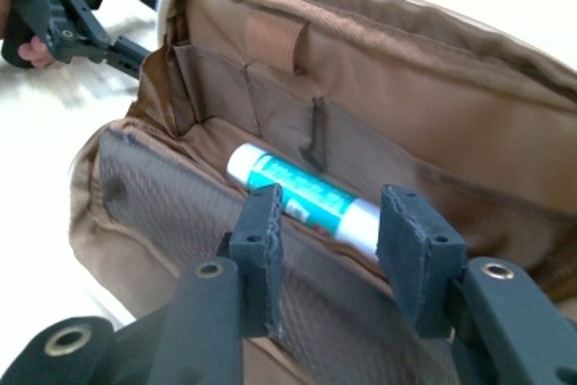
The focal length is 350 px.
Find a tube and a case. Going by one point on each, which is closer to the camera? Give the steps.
Tube: pixel (306, 196), depth ≈ 17.5 cm
Case: pixel (443, 121), depth ≈ 12.1 cm
Depths: 12.1 < 17.5
Closer to the camera: case
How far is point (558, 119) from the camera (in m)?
0.100
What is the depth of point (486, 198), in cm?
12.5
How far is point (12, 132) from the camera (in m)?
0.250
